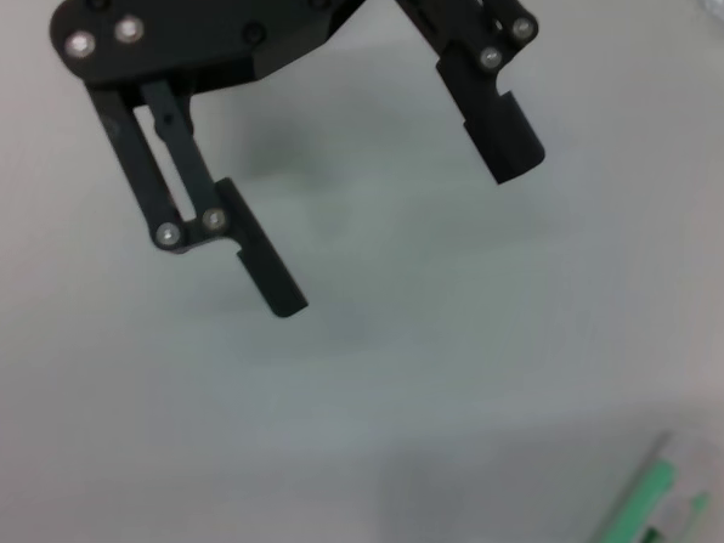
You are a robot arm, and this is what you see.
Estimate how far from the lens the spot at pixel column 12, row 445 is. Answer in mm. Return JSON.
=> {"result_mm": 217}
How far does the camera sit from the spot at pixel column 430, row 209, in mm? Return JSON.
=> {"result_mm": 228}
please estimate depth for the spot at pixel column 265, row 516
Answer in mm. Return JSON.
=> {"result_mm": 205}
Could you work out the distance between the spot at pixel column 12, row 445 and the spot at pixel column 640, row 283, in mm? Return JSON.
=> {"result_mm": 189}
